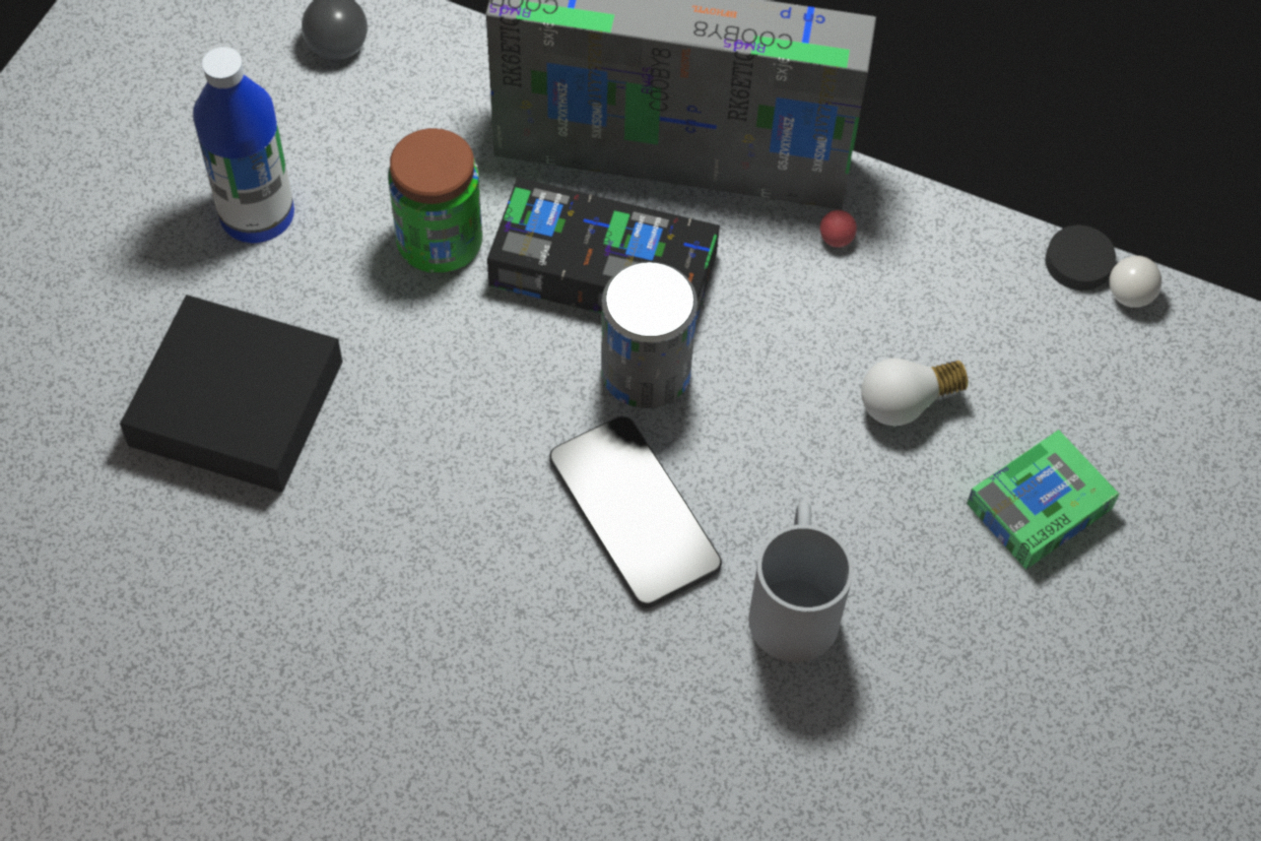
**How far away does the box located at [590, 244] sit from the point where this was shot in feet?**
about 5.6 ft

**If you measured straight from the bulb located at [908, 388] to the box located at [590, 244] with a ruler, what would you get in feet?**
about 0.9 ft

**Depth to the bottle located at [242, 151], please. (in feet)**
about 5.4 ft

**Please determine how far apart the ball located at [334, 28] and the bottle located at [242, 151] are. (in feet)**
about 0.7 ft

**What's the 3D distance pixel [484, 528] to pixel [298, 352] in feet?**
about 0.7 ft

**Say the depth of pixel [298, 352]. (in feet)**
about 5.4 ft

**Between pixel [285, 449] and pixel [713, 170], how far is it in feet?**
about 1.4 ft

